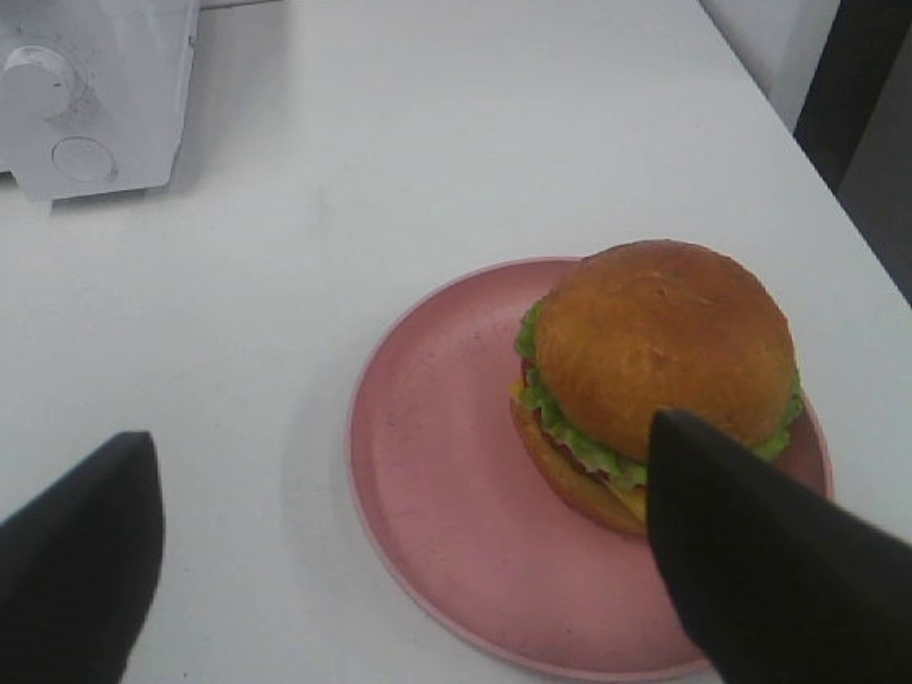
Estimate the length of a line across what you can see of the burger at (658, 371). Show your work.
Actual size ≈ 12.1 cm
Endpoints: (527, 447), (776, 305)
Size in the image = √((776 − 527)² + (447 − 305)²) = 287 px
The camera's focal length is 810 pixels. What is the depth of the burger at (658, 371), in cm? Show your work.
Distance from the camera = focal length × actual size ÷ size in the image = 810 × 12.1 ÷ 287 = 34.1 cm
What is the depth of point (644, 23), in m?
0.64
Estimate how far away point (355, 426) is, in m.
0.39
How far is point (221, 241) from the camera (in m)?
0.51
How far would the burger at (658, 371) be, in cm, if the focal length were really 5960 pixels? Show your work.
Distance from the camera = focal length × actual size ÷ size in the image = 5960 × 12.1 ÷ 287 = 251.3 cm
